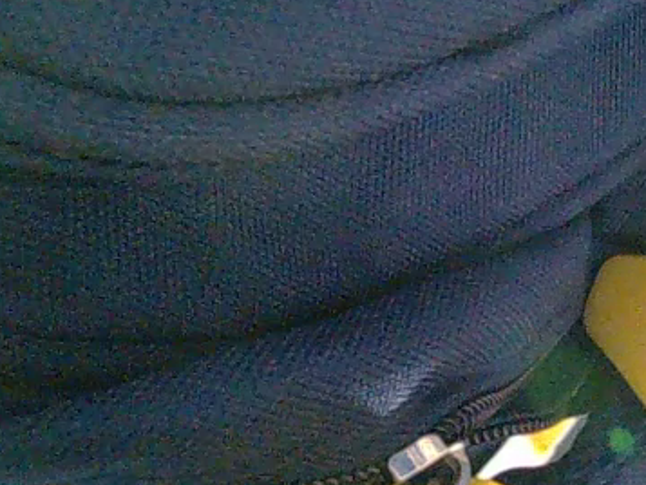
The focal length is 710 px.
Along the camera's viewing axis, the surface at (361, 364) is 7.8 centimetres out.
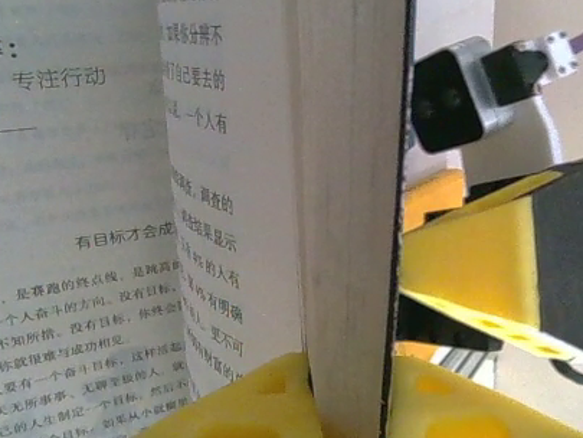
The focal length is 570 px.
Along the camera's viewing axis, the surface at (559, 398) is 69.2 centimetres out.
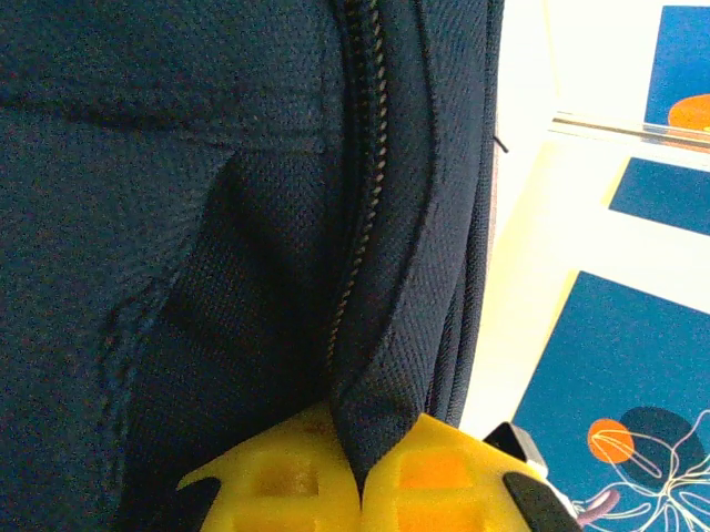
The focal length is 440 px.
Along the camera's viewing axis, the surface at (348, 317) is 6.8 centimetres out.
